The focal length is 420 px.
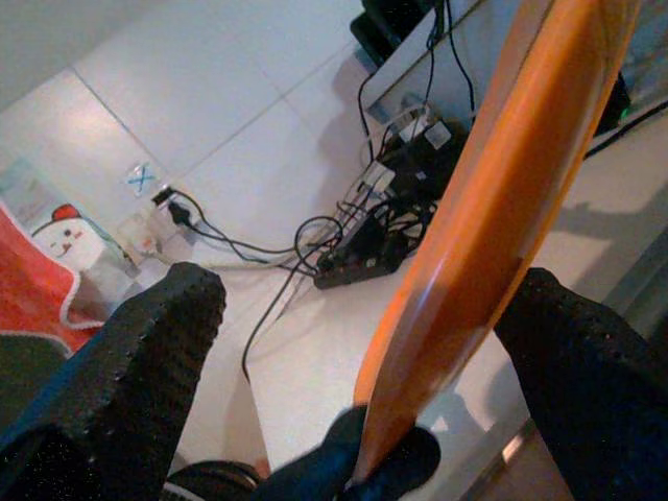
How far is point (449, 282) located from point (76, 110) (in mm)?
903

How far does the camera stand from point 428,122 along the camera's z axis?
704 millimetres

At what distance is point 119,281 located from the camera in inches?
30.02

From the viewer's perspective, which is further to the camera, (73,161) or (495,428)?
(73,161)

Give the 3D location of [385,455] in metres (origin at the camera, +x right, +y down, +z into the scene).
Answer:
(0.012, 0.049, 0.096)

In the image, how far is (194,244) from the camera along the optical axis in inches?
32.35

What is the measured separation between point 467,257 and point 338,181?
0.837m

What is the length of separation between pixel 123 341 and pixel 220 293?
33 millimetres

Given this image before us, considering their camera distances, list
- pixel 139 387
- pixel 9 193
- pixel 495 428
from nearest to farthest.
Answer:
pixel 139 387
pixel 495 428
pixel 9 193

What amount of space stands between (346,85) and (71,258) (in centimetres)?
62.9

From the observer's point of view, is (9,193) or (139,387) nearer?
(139,387)

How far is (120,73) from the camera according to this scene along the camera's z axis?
2.585 feet

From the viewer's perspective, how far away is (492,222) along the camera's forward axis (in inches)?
2.51

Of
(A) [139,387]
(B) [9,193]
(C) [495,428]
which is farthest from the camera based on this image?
(B) [9,193]

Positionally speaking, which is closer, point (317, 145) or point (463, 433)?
point (463, 433)

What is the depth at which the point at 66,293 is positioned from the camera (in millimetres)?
697

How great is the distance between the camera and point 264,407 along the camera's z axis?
0.543 meters

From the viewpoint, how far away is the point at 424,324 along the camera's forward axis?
2.74 inches

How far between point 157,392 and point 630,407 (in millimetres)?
74

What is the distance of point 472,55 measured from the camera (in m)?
0.581

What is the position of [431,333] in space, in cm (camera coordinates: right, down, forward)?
(1.6, 1.5, 7.1)

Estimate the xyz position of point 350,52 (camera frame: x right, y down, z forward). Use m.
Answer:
(0.031, -0.416, 0.892)

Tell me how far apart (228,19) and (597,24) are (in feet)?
3.019
